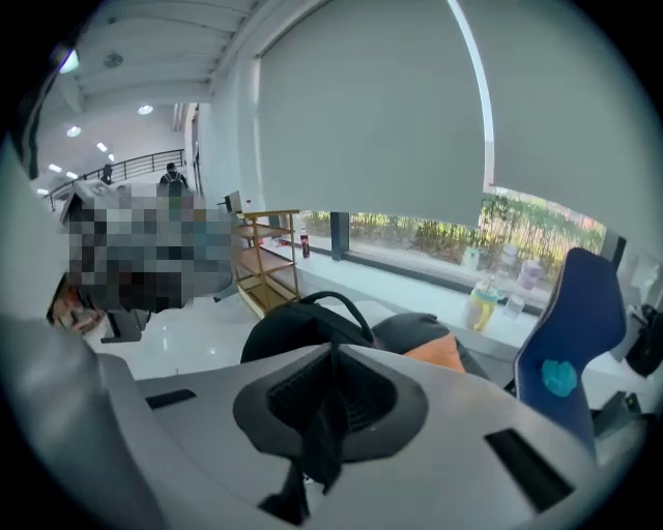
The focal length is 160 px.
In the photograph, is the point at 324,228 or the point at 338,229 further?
the point at 324,228

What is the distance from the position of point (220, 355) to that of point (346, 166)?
194.9cm

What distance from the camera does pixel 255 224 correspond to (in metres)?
0.813

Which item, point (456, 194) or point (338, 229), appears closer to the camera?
point (456, 194)

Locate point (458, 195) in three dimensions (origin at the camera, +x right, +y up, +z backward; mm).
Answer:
(578, 327, -586)

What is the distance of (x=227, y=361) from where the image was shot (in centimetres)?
114.8

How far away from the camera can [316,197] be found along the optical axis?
1.124 meters

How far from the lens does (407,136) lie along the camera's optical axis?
0.629 m

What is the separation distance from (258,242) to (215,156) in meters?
2.081

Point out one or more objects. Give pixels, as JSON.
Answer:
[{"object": "black strap", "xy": [317, 444]}]

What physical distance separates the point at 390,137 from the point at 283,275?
1.261 meters

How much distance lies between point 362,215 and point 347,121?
26.21 inches

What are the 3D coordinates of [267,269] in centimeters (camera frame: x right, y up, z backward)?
(-43.9, -3.2, -98.1)

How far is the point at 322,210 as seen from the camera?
3.679ft

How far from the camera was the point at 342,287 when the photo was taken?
3.123 feet

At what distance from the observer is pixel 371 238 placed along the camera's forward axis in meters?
1.197

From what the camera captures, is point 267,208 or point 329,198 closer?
point 329,198

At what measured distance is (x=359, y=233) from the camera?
1240mm
